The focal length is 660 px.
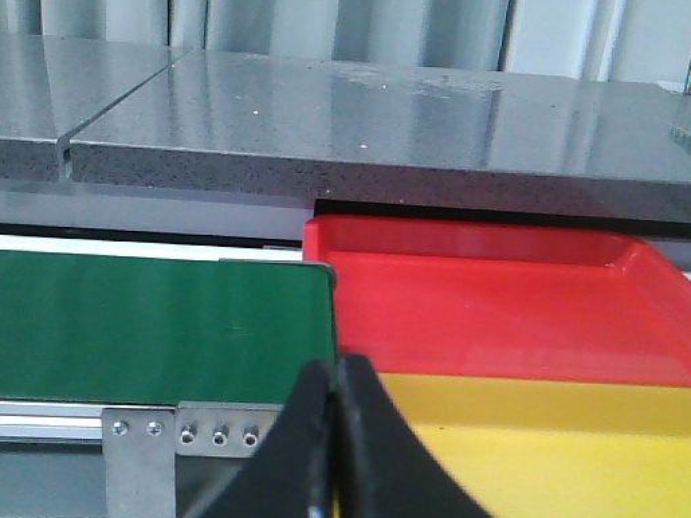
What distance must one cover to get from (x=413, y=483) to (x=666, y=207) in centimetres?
61.5

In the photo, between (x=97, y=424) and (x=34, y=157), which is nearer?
(x=97, y=424)

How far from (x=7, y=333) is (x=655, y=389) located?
1.228 feet

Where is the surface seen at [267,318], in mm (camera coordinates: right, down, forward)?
(-45, 34, 381)

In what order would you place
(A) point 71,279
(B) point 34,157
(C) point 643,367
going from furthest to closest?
1. (B) point 34,157
2. (C) point 643,367
3. (A) point 71,279

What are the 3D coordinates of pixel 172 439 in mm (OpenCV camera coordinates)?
(-80, 83, 308)

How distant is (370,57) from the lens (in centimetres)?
123.9

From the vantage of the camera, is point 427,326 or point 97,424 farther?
point 427,326

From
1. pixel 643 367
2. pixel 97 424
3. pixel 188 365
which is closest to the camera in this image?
pixel 97 424

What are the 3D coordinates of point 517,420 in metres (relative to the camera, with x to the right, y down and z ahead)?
(0.105, 0.099, 0.415)

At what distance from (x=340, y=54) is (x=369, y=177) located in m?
0.702

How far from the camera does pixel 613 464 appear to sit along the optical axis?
1.294ft

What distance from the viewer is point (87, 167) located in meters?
0.583

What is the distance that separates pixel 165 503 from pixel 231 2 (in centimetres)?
101.3

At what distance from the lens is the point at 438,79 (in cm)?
102.9

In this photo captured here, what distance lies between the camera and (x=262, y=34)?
121.2 cm

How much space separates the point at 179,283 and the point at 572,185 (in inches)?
14.64

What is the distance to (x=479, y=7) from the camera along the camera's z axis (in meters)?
1.174

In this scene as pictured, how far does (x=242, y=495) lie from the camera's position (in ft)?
0.243

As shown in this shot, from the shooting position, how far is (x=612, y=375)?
0.421 metres

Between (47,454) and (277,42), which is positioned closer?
(47,454)

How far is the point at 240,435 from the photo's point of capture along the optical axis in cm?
30.8

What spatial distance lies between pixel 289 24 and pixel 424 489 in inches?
48.15
